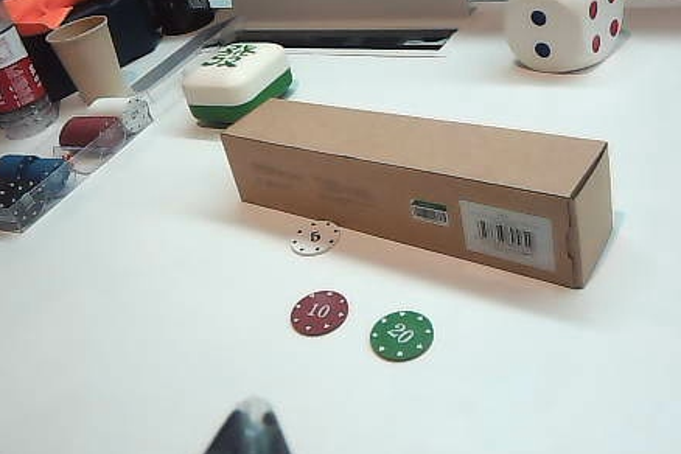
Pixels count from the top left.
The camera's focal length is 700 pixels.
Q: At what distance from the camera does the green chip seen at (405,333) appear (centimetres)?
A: 42.8 cm.
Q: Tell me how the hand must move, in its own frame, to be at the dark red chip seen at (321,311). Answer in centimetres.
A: Right 0.5 cm, down 25.7 cm, forward 27.3 cm.
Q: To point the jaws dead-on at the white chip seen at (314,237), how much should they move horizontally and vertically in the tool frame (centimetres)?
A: Left 0.1 cm, down 26.2 cm.
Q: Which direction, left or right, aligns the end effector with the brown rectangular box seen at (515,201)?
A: Right.
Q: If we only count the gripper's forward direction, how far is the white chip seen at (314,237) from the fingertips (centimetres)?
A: 35.4 cm.
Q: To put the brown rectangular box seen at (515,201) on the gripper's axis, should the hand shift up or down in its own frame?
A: Down.
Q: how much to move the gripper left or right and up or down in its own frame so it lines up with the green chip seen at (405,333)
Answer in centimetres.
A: Right 5.6 cm, down 24.3 cm.
